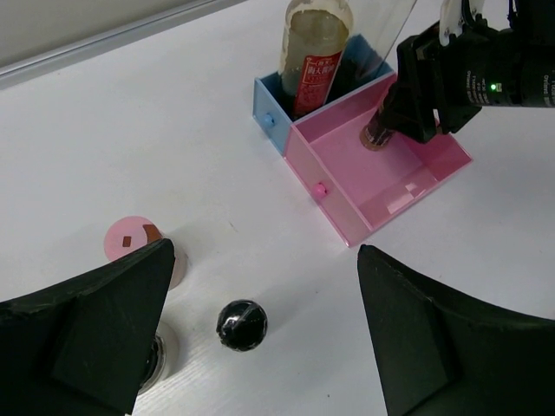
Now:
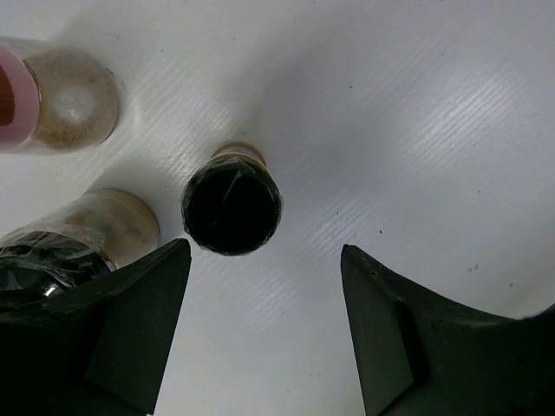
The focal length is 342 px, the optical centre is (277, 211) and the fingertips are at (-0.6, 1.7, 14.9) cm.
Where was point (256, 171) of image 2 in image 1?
[260, 307]
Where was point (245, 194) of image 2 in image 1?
[253, 315]
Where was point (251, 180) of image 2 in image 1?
[257, 310]
